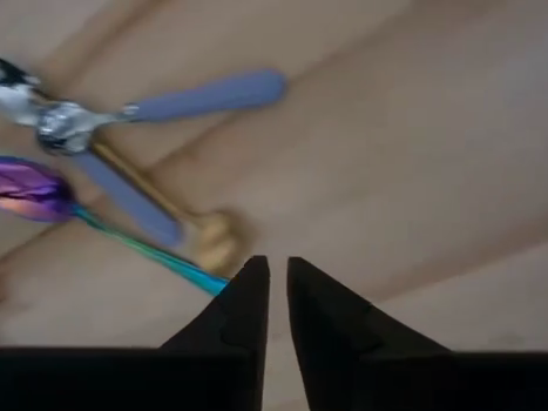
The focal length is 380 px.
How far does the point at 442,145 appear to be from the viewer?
207mm

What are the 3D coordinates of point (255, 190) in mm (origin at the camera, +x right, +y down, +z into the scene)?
(-12, -9, 229)

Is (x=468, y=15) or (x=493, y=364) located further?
(x=468, y=15)

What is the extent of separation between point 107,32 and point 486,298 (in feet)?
0.88

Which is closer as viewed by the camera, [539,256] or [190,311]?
[539,256]

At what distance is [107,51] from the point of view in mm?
219

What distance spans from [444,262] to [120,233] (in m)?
0.20

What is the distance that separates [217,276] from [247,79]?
121 millimetres

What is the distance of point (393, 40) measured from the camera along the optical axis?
0.649 feet

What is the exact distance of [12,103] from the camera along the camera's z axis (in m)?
0.22

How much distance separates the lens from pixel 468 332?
0.760ft

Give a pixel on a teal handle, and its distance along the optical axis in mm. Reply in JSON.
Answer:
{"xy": [157, 256], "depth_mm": 246}

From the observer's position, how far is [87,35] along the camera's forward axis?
0.718ft

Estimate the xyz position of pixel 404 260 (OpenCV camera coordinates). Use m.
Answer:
(0.075, 0.032, 0.226)

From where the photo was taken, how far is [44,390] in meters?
0.03

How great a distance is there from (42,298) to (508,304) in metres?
0.31

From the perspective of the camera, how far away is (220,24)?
20.7 cm

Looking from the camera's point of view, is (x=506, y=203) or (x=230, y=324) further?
(x=506, y=203)

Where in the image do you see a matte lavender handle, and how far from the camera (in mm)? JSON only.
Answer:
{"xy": [209, 98], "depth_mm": 212}
